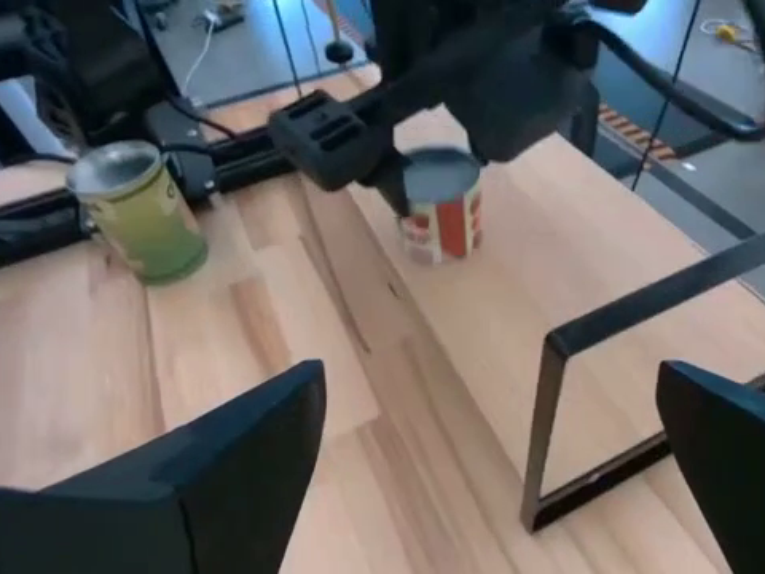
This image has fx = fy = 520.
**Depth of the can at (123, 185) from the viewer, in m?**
Roughly 0.374 m.

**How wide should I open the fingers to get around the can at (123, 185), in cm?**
6.7 cm wide.

